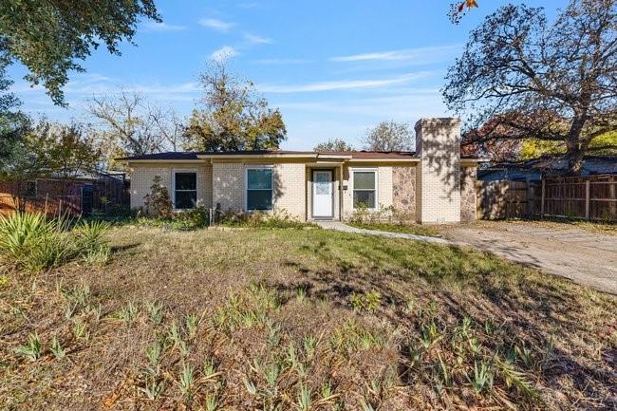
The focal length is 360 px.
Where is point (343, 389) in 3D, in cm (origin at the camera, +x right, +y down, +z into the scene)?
(26, 139, 274)

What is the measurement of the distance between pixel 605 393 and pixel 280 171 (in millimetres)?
12323

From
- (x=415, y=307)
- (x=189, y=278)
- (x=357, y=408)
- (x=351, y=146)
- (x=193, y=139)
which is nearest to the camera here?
(x=357, y=408)

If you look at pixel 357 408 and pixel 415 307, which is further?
pixel 415 307

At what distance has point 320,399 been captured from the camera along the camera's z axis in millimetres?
2617

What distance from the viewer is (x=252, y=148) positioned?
1065 inches

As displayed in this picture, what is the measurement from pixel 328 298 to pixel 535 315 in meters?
2.36

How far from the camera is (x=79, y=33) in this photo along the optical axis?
354 inches

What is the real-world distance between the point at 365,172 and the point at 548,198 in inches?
385

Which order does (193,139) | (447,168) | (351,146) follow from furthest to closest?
(351,146), (193,139), (447,168)

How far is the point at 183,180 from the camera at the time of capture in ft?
49.6

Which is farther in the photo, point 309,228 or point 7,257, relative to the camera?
point 309,228

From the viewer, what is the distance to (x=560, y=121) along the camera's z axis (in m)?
15.5

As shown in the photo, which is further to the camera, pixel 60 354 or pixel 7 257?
pixel 7 257

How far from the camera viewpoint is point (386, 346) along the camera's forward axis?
127 inches

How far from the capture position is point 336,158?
46.1ft

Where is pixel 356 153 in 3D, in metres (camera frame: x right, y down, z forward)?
(2.15, -2.34, 16.27)

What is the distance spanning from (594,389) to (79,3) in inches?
437

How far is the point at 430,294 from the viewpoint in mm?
4598

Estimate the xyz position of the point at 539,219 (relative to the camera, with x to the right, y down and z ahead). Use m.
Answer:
(10.90, 0.67, 17.11)

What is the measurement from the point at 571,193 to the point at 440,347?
1697cm

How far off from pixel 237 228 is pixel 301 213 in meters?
3.16

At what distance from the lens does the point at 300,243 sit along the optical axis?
321 inches
